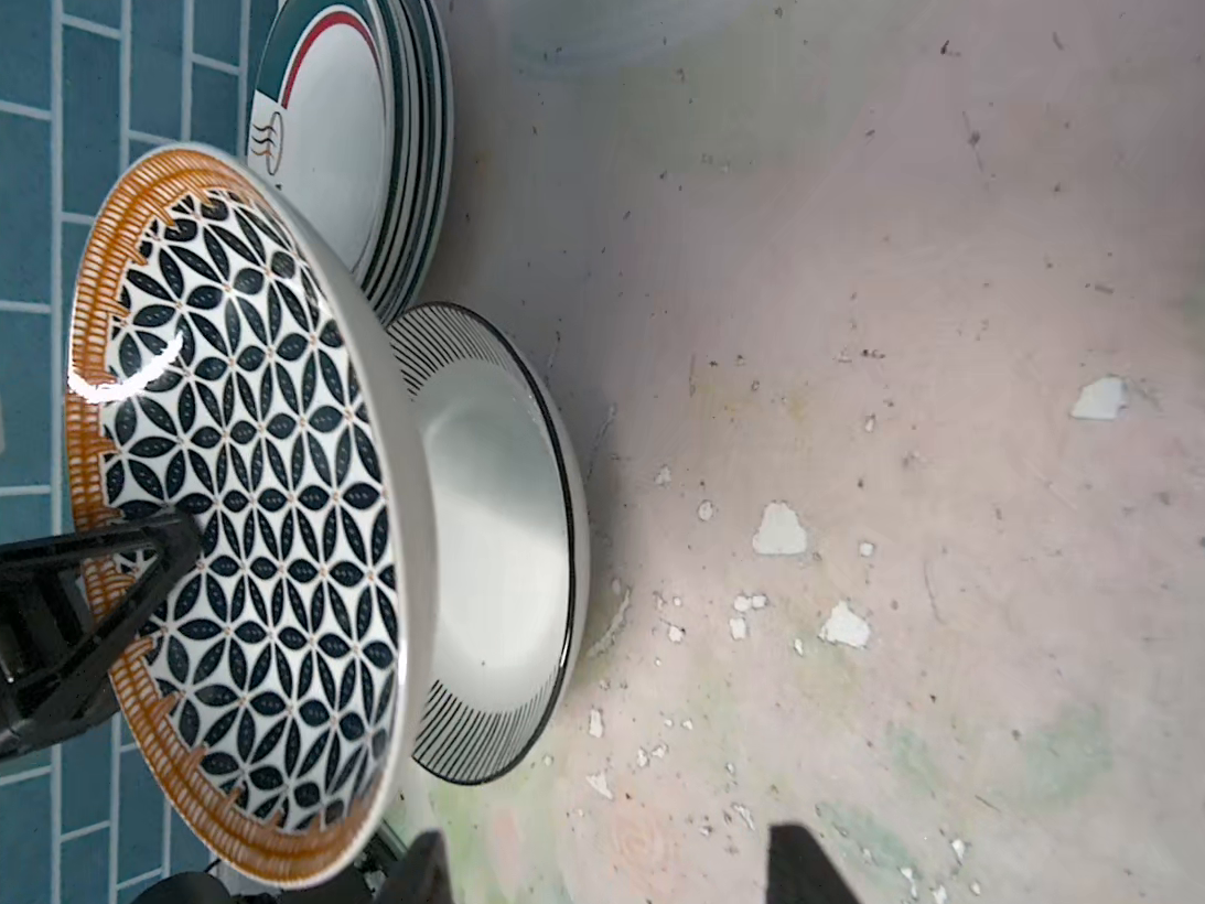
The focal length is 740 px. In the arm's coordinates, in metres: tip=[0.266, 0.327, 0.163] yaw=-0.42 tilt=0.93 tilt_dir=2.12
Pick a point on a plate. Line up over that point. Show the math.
Plate: at (234, 408)
Spot straight below the gripper: (1025, 643)
Offset right in the image ~ -0.215 m
Offset up in the image ~ 0.060 m
Image right, in the arm's axes = (cos(yaw), sin(yaw)) = (cos(-0.42), sin(-0.42)) = (0.913, -0.408)
Image up, in the arm's axes = (-sin(yaw), cos(yaw)) = (0.408, 0.913)
Move = offset right * image right + offset up * image up = -0.215 * (0.913, -0.408) + 0.060 * (0.408, 0.913) = (-0.172, 0.142) m
Goal = tip + move = (0.266, 0.327) + (-0.172, 0.142) = (0.094, 0.469) m
Distance to move = sqrt((-0.172)**2 + 0.142**2) = 0.223 m
Lined up to begin with (within 0.02 m)? 0.223 >= 0.02, so no
